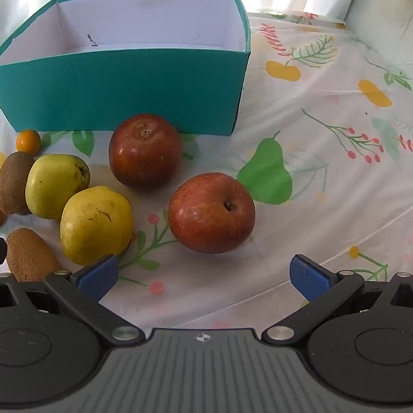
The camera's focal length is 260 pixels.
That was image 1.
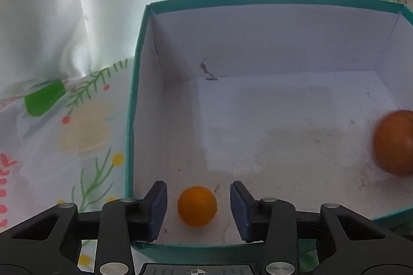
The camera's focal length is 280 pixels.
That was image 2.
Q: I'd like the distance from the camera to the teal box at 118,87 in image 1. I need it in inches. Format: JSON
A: {"estimate_in": 8.9}
